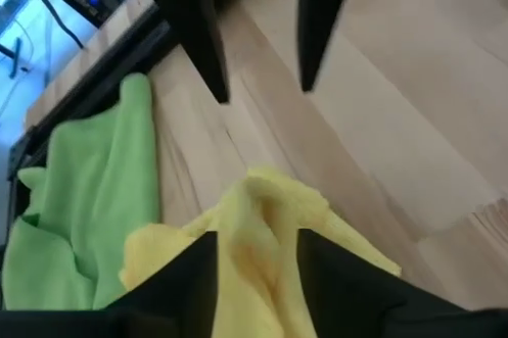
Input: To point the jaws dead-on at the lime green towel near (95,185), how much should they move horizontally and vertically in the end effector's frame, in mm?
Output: Left: 144 mm, then down: 59 mm.
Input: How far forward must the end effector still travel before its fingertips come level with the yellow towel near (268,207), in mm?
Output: Approximately 45 mm.
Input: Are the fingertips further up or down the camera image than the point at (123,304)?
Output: Up.
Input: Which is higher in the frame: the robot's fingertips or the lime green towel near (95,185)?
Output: The lime green towel near (95,185).
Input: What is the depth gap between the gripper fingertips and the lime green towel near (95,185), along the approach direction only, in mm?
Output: Approximately 223 mm.
